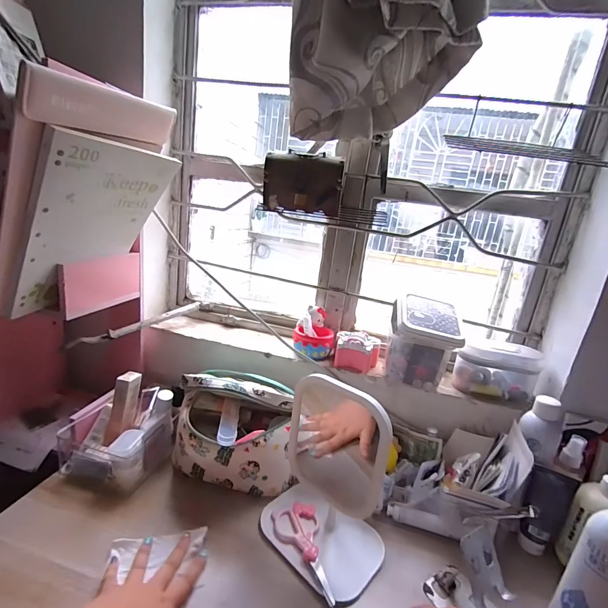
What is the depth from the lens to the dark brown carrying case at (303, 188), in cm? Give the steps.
Edges: (263, 184), (341, 184)
Actual size across the view ~ 14.1 cm
Apparent size = 341 - 263 = 78 px
Focal length ~ 340 px
Depth = focal length * actual size / apparent size = 340 * 14.1 / 78 = 61.5 cm
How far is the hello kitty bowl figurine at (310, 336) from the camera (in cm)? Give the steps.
Edges: (314, 305), (314, 360)
Actual size across the view ~ 11.6 cm
Apparent size = 360 - 305 = 55 px
Depth = focal length * actual size / apparent size = 340 * 11.6 / 55 = 71.7 cm
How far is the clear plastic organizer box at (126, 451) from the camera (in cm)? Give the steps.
Edges: (57, 448), (171, 448)
Actual size across the view ~ 19.9 cm
Apparent size = 171 - 57 = 114 px
Depth = focal length * actual size / apparent size = 340 * 19.9 / 114 = 59.4 cm
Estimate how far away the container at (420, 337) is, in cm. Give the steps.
Edges: (425, 297), (425, 390)
Actual size across the view ~ 17.9 cm
Apparent size = 390 - 297 = 93 px
Depth = focal length * actual size / apparent size = 340 * 17.9 / 93 = 65.4 cm
